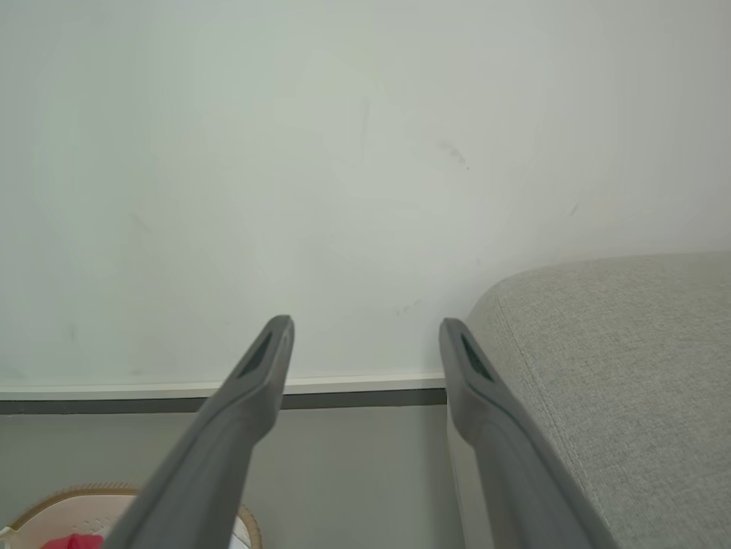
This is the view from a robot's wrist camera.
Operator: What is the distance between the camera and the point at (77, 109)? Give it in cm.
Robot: 46.3 centimetres
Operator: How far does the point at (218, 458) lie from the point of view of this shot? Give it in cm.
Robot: 6.7 centimetres
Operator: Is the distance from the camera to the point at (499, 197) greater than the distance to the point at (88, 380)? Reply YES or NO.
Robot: NO
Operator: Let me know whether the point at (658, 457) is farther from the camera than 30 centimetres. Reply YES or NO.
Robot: NO
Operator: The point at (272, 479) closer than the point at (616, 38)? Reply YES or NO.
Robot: NO
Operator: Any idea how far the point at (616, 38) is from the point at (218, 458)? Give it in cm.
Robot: 53.0 centimetres
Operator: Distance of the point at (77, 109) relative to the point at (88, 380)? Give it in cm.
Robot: 48.6 centimetres
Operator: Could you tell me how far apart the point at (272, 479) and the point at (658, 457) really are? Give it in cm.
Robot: 53.1 centimetres
